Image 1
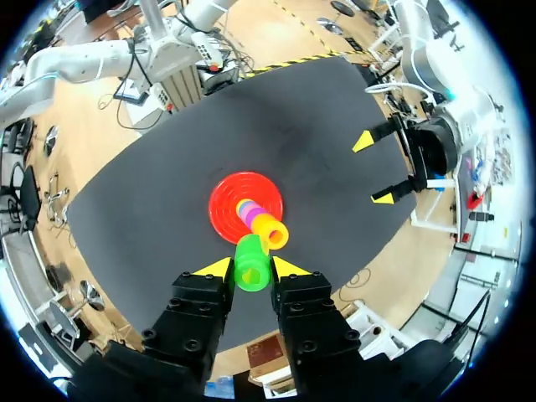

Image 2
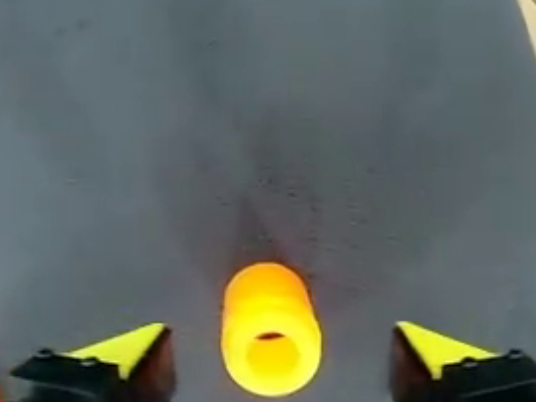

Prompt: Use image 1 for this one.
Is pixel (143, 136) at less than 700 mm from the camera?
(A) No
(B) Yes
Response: B

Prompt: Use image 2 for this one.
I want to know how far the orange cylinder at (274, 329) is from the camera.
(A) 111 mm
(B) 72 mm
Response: A

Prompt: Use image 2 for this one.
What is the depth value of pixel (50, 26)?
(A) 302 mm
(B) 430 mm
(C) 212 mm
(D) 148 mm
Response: D

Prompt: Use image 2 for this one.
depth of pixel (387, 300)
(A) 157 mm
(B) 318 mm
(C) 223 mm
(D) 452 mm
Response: A

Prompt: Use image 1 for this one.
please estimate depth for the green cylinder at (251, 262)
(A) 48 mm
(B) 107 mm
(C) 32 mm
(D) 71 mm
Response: B

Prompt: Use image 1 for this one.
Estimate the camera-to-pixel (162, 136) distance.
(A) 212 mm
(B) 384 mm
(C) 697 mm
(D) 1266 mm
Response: B

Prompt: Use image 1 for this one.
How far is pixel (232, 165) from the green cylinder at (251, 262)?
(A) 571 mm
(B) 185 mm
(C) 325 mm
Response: C

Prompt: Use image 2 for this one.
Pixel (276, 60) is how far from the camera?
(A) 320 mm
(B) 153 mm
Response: B

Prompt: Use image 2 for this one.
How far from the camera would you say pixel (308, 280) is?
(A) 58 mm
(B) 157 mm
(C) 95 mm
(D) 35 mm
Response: B

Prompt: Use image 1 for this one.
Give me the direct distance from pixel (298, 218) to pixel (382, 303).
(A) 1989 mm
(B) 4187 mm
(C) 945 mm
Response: A

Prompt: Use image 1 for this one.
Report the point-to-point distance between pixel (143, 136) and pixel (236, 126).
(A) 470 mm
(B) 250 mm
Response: B

